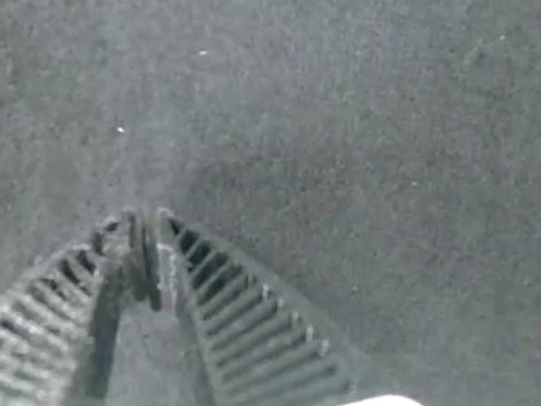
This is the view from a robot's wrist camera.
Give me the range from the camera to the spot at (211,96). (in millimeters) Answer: approximately 143 millimeters
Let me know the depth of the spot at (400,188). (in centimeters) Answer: approximately 15.0 centimeters
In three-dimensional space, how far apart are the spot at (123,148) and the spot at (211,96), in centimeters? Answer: approximately 2.3 centimeters
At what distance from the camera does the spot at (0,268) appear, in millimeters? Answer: approximately 143 millimeters
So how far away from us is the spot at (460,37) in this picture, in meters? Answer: approximately 0.147 meters
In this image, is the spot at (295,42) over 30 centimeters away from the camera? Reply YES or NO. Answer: NO
